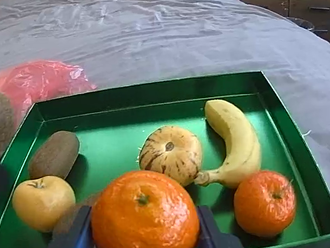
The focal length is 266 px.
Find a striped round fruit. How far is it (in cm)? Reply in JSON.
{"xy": [171, 153], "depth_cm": 20.6}
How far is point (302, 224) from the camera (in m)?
0.17
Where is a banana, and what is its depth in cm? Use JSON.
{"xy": [236, 142], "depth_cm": 21.6}
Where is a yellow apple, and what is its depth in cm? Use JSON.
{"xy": [43, 204], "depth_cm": 19.4}
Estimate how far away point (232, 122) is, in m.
0.23
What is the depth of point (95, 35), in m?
0.58
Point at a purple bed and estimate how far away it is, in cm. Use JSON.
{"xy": [152, 8], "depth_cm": 67.8}
